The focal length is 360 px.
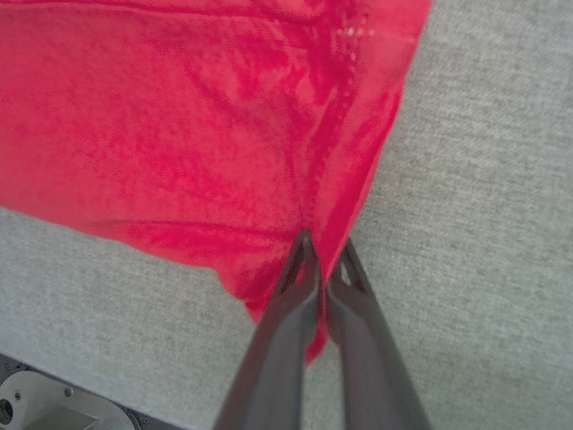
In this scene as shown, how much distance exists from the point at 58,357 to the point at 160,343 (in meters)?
0.050

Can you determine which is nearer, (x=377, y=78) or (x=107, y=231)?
(x=377, y=78)

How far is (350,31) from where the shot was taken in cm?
8.4

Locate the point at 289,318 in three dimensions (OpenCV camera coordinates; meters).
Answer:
(0.001, 0.021, 0.074)

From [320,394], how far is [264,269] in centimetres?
4.6

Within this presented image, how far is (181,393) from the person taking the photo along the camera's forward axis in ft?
0.419

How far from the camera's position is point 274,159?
0.323 ft

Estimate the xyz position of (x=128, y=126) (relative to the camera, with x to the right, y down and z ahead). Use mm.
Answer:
(-47, -26, 107)

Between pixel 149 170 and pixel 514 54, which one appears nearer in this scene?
pixel 514 54

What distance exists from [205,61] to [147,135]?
2.8 cm

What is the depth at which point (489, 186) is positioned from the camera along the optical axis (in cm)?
9.1

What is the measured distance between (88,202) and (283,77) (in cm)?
7.3

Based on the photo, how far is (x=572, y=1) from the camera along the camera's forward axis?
82 mm

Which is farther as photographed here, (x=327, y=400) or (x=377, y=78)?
(x=327, y=400)

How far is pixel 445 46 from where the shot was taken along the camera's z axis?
90mm

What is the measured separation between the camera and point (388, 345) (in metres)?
0.066

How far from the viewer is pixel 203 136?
0.102 meters

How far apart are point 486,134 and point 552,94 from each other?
0.019 meters

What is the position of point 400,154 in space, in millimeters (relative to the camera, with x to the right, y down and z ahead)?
(31, -17, 95)

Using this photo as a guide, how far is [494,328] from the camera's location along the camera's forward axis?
0.096 meters

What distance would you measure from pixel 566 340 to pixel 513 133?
59mm
